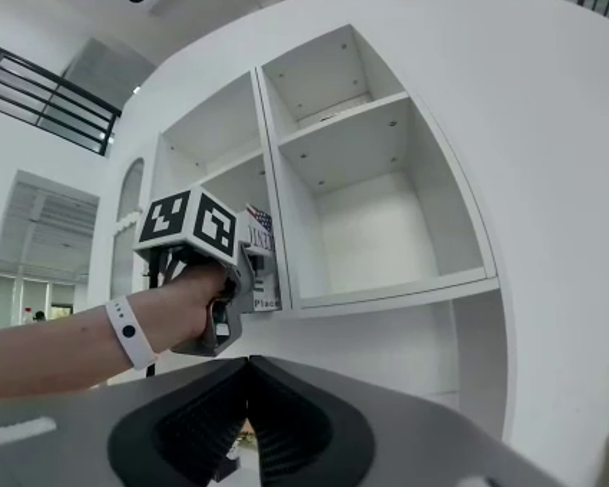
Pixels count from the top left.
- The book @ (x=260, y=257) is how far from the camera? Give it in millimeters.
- 272 millimeters
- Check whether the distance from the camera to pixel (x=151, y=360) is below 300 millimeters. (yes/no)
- yes
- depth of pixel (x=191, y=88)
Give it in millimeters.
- 1061 millimeters
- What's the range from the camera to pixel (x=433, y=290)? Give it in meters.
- 0.264 meters
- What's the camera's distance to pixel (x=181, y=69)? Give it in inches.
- 49.6 inches
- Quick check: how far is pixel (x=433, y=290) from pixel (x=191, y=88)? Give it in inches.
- 60.7 inches
